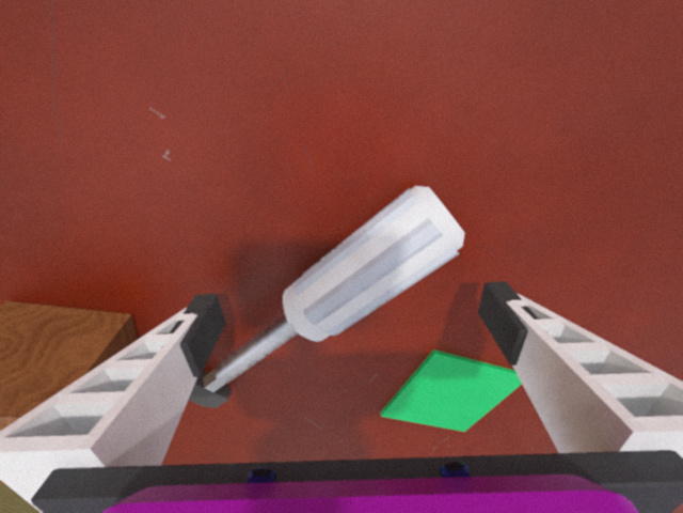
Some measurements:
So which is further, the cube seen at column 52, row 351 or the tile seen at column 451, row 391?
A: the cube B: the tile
B
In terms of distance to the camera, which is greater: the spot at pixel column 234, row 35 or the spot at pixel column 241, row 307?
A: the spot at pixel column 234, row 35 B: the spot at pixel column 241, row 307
B
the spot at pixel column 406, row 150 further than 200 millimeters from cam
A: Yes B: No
B
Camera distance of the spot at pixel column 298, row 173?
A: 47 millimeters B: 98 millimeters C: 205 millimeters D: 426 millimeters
B
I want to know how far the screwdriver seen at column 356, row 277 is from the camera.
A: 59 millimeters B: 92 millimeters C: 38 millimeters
B
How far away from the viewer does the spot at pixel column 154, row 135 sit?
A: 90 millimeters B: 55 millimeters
A
